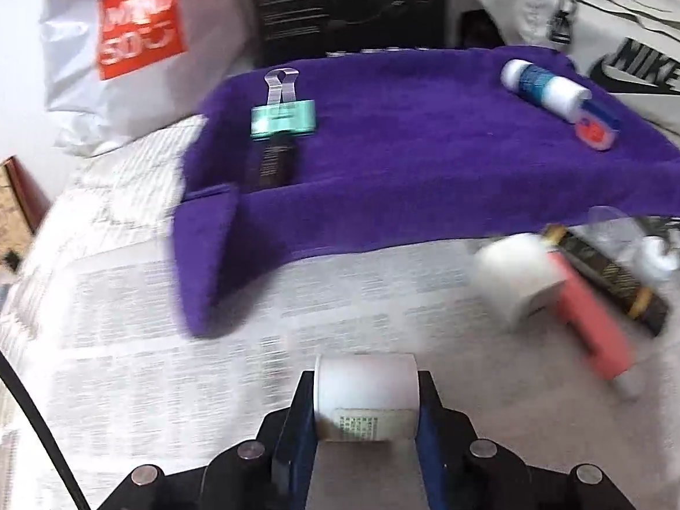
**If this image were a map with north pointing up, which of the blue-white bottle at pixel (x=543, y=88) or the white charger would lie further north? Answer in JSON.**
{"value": "the blue-white bottle"}

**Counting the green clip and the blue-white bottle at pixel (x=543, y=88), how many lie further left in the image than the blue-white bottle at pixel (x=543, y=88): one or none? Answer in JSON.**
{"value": "one"}

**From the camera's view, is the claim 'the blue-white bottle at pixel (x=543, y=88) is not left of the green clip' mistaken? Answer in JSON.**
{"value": "no"}

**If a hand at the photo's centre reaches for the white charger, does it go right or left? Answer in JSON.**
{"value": "right"}

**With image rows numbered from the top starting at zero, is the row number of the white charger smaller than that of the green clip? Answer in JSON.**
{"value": "no"}

